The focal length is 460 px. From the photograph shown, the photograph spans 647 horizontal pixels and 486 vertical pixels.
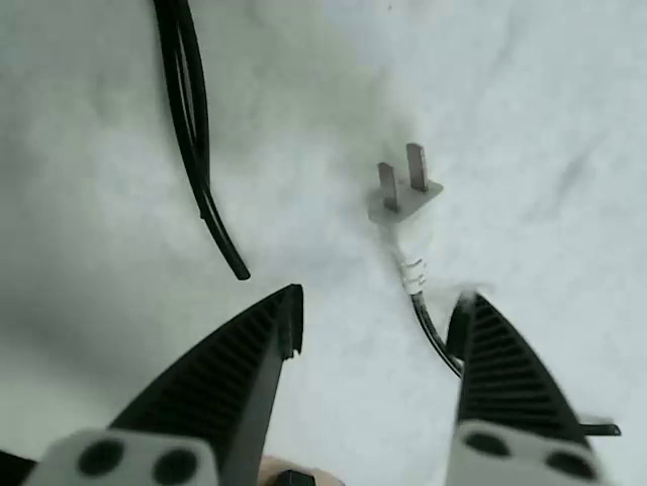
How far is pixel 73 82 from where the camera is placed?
14.3cm

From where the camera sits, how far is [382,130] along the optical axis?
147mm

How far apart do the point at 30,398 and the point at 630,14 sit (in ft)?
0.86

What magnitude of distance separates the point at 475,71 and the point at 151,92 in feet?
0.33

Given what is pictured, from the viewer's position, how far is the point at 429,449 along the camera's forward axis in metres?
0.21

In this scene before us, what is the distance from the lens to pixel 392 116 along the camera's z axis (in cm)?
14.5

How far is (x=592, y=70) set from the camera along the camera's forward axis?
13.7 centimetres

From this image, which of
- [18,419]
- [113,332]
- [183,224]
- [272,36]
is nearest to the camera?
[272,36]

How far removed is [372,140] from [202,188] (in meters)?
0.06

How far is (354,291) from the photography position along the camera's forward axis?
0.569 ft

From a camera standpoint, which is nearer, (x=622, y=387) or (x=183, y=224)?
(x=183, y=224)

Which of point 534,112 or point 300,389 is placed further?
point 300,389

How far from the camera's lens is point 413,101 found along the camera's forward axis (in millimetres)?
143

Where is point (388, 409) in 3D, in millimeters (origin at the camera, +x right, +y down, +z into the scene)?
(31, 74, 199)

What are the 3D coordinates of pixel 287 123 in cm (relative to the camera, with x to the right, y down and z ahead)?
(-1.0, -3.6, 14.7)

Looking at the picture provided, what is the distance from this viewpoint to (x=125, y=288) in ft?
0.57

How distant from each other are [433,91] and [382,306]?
8.0 cm

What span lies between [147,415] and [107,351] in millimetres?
118

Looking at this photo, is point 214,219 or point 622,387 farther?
point 622,387

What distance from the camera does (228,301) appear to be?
0.580ft

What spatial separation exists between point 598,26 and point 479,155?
0.156 feet

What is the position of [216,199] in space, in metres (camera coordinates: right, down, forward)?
(-0.035, -0.013, 0.159)

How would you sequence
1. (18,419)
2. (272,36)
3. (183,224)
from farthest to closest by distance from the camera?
1. (18,419)
2. (183,224)
3. (272,36)
